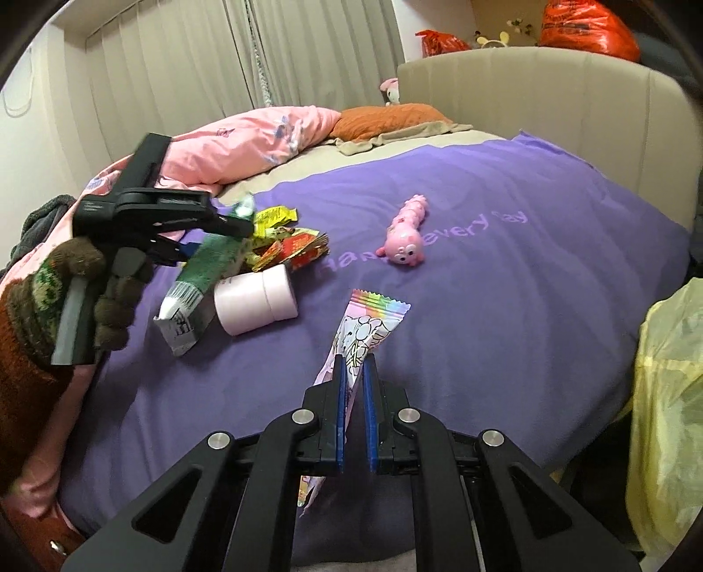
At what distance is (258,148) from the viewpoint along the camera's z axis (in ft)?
2.17

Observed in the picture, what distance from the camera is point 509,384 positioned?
0.15 metres

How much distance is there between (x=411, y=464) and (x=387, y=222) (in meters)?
0.30

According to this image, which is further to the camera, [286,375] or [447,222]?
[447,222]

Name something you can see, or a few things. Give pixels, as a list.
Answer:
- brown-and-green knitted glove [114,312]

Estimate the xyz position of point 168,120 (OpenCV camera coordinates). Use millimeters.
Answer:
(-1365, -1305, 1358)

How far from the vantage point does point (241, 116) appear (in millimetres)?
678

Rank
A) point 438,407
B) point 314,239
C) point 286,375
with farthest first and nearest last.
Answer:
point 314,239
point 286,375
point 438,407

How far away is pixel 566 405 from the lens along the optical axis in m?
0.12

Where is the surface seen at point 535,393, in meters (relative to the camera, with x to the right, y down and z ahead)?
(0.116, 0.062, 0.136)

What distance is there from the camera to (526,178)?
0.37m

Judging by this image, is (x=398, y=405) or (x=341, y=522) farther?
(x=341, y=522)

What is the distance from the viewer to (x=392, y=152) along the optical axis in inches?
24.68

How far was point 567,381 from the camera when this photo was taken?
13.3cm

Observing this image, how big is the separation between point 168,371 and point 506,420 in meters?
0.28

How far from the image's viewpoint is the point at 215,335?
0.772 feet

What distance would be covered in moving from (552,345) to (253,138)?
2.653 feet

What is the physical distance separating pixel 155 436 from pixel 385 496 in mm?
181
